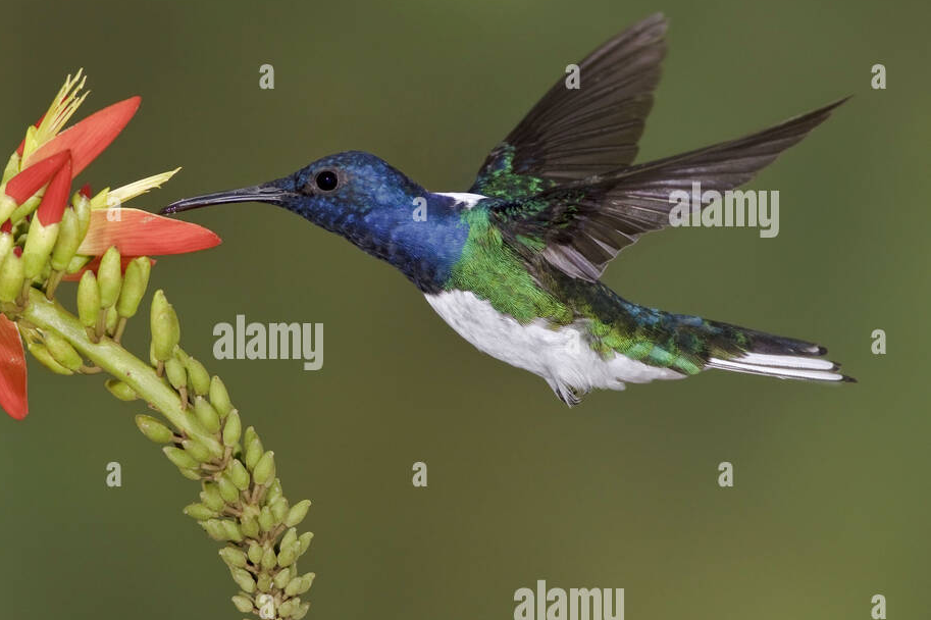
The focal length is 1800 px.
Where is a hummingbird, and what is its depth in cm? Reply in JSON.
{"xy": [555, 233], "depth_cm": 29.0}
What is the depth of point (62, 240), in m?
0.21
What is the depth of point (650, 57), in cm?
32.0
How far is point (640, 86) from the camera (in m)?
0.32
